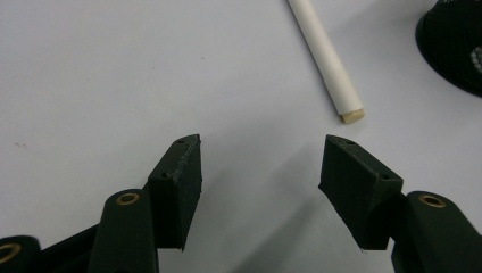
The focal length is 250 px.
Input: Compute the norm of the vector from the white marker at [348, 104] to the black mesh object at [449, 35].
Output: Somewhere around 9.1 centimeters.
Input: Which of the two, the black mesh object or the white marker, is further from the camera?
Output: Probably the black mesh object.
